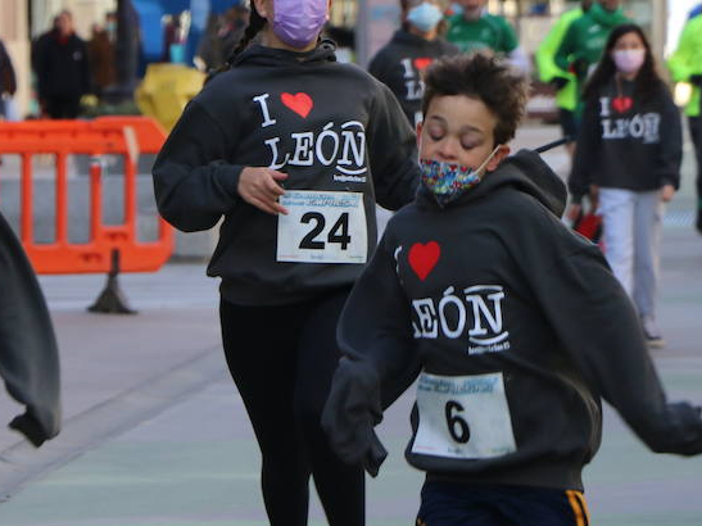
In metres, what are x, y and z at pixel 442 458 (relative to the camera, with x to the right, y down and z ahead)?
(0.17, 0.37, 6.23)

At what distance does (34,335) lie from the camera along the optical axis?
669 centimetres

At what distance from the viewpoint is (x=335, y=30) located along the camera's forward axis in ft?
113

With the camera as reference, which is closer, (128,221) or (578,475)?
(578,475)

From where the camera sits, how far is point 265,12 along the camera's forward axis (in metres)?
8.18

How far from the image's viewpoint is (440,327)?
633 cm

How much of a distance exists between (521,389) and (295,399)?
1.87m

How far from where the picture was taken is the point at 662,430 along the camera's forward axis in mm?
6086

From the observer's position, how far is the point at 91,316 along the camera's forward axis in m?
18.6

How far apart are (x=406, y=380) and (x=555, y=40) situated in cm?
1879

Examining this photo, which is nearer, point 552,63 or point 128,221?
point 128,221

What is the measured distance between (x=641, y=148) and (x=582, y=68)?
6897mm

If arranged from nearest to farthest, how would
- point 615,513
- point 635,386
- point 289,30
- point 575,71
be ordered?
1. point 635,386
2. point 289,30
3. point 615,513
4. point 575,71

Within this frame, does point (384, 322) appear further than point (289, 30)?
No

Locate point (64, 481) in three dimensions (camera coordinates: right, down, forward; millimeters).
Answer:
(-1041, 797, 11948)

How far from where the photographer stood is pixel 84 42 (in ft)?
130

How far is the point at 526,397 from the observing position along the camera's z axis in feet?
20.5

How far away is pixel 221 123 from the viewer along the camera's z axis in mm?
8142

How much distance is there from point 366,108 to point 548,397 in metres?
2.07

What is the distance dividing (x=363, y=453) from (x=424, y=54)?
42.9ft

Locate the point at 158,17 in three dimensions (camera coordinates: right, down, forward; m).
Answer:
(-1.94, -2.48, 33.20)

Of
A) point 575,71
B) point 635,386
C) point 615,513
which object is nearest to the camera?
point 635,386

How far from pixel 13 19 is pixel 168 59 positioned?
16.6 m
